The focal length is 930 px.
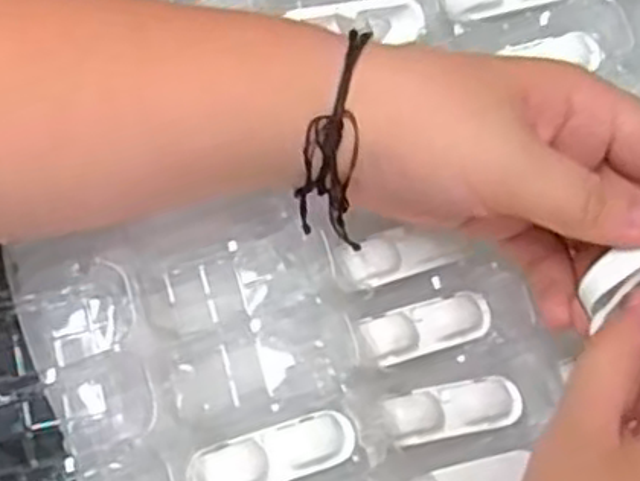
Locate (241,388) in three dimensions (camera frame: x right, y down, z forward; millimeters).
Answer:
(-30, 57, 357)

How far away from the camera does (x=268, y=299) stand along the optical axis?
36.6 centimetres

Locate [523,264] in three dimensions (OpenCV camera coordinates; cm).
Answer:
(7.5, 0.9, 34.4)

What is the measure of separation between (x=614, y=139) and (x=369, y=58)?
8.6cm

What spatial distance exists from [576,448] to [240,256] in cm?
15.6

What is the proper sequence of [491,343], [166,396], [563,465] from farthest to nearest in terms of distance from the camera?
[491,343] > [166,396] > [563,465]

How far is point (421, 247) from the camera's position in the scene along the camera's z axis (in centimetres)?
37.9

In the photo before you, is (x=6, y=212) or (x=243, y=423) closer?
(x=6, y=212)

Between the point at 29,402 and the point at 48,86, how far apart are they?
4.86 inches

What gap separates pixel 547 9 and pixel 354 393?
0.188 m

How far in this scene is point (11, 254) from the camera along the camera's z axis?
1.192 feet

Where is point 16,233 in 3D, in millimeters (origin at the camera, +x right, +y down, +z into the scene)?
(-99, -2, 304)

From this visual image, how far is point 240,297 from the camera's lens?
1.198 feet

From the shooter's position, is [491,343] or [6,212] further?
[491,343]

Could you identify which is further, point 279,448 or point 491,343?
point 491,343

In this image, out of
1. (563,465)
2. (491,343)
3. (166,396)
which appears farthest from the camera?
(491,343)

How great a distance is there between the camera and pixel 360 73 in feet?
0.984

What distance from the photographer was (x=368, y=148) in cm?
30.0

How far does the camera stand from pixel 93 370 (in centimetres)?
34.3

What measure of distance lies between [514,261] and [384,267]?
5.3 centimetres

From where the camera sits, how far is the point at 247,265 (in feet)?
1.206

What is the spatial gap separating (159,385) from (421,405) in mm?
100

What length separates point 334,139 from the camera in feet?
0.985
